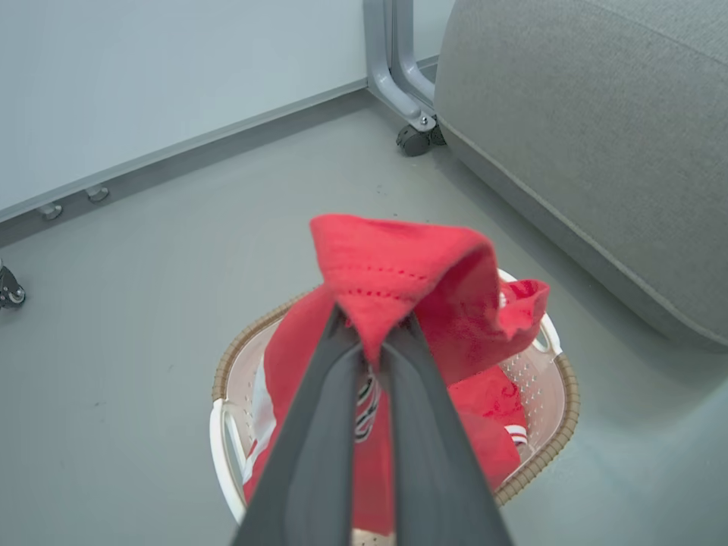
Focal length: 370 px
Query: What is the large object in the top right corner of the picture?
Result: It is a piece of grey, fabric-covered furniture with a rounded edge, like a sofa or ottoman.
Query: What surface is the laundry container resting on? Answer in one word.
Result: Floor
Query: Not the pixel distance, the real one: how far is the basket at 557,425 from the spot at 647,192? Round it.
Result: 25 centimeters
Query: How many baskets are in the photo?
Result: There is one basket.
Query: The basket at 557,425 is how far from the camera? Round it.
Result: 31 centimeters
